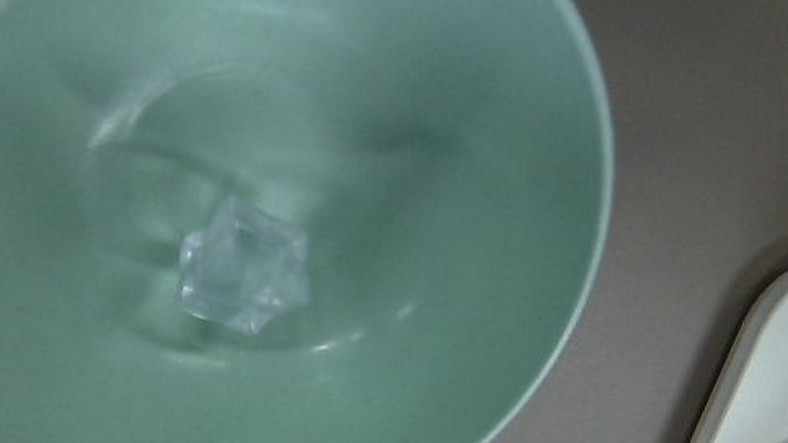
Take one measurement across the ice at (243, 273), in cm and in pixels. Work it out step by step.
True size ≈ 3.2 cm
Edges: (218, 323), (272, 217)
Size in pixels = √((272 - 218)² + (323 - 217)²) = 119 px
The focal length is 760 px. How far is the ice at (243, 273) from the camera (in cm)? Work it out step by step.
Distance from the camera = focal length × true size / size in pixels = 760 × 3.2 / 119 = 20.4 cm
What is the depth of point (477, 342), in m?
0.198
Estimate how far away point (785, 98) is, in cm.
26.4
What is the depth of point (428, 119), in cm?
18.6
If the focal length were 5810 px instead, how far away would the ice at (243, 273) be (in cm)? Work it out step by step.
Distance from the camera = focal length × true size / size in pixels = 5810 × 3.2 / 119 = 156.2 cm
